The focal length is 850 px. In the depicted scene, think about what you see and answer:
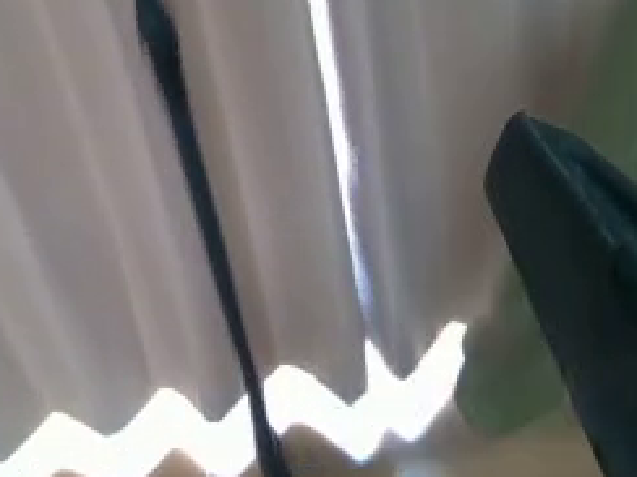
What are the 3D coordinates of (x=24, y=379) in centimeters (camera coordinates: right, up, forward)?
(-44.4, -21.7, 125.1)

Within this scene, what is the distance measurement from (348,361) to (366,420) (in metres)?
0.099

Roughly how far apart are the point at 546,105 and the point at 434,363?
0.462 meters

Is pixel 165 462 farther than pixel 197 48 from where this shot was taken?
Yes

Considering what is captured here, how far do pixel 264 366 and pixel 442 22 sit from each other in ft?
2.001

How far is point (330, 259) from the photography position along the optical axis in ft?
3.797

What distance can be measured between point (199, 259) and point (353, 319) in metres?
0.254

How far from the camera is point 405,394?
53.50 inches

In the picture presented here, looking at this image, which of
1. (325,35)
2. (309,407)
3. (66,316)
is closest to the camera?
(325,35)

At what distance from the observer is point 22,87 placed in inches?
35.15

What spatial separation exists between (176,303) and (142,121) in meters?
0.314

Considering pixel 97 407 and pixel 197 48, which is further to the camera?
pixel 97 407

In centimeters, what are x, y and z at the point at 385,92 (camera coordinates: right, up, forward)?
(6.9, 16.5, 99.0)

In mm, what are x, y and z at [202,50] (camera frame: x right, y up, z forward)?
(-130, 211, 944)

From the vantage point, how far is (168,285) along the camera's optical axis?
1.139m

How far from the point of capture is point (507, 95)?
1.069m

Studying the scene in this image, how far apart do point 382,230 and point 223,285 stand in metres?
0.302

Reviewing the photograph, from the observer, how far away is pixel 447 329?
1.378 metres

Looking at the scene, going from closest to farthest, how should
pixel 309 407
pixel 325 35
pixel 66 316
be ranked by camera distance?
pixel 325 35 → pixel 66 316 → pixel 309 407

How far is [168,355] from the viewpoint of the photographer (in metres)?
1.265

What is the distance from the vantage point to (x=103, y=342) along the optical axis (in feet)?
3.952

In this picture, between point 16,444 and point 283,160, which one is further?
point 16,444

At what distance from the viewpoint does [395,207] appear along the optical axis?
112.1 centimetres
